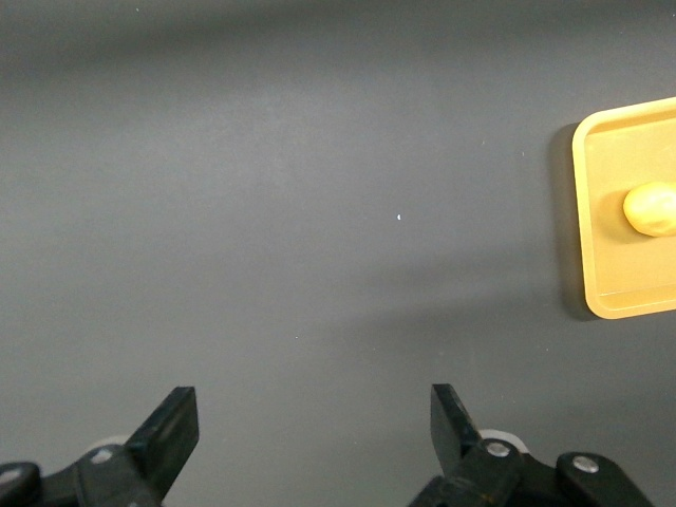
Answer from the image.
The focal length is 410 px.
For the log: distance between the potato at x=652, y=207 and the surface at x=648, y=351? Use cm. approx. 21.0 cm
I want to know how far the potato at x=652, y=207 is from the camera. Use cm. approx. 49.1 cm
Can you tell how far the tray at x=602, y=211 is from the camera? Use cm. approx. 53.0 cm
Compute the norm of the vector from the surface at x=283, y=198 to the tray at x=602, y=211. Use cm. approx. 41.9 cm
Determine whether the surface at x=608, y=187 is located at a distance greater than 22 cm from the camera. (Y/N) Y
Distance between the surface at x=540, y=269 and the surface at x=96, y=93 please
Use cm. approx. 63.1 cm
